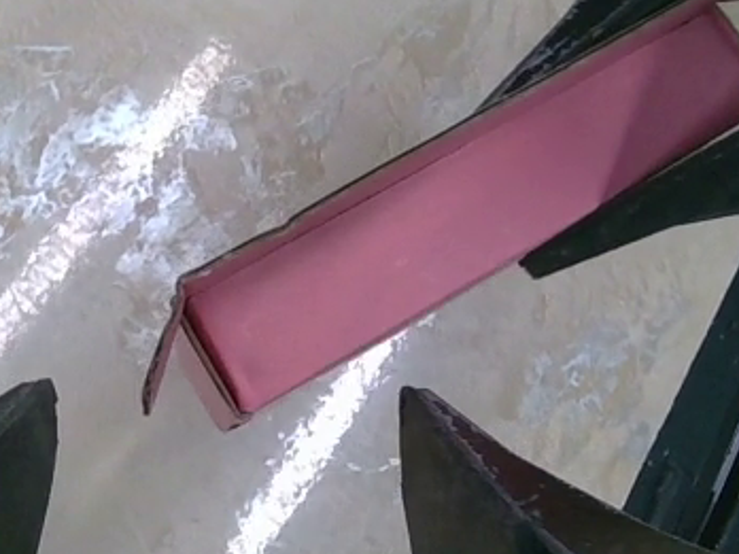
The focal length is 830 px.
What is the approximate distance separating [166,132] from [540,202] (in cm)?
17.4

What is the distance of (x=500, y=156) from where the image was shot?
0.527 ft

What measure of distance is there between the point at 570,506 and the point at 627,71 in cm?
10.5

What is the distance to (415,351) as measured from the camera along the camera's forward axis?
1.030 ft

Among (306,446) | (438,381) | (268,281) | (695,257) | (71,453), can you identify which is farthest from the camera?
(695,257)

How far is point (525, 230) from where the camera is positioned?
0.161 m

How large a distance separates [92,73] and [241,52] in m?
0.057

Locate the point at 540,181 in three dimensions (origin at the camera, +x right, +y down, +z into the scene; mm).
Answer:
(32, -18, 162)

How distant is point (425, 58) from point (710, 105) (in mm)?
178

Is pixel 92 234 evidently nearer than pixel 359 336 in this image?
No

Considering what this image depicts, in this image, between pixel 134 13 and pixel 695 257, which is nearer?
pixel 134 13

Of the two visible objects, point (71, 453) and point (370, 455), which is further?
point (370, 455)

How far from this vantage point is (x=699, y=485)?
0.347m

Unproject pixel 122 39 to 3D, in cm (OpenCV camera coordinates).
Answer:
(-9.1, -8.7, 29.4)

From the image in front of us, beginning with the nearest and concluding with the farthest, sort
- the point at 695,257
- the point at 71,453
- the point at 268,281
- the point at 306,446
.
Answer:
1. the point at 268,281
2. the point at 71,453
3. the point at 306,446
4. the point at 695,257

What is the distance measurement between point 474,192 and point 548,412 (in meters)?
0.191

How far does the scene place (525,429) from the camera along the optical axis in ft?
1.066

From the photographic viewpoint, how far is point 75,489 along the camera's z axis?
0.864 ft

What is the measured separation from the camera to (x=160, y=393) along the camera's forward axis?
0.278m

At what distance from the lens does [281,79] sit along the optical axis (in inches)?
12.34

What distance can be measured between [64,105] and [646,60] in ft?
0.649

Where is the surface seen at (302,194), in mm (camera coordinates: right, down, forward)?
(-25, -31, 309)

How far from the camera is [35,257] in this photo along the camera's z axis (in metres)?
0.271
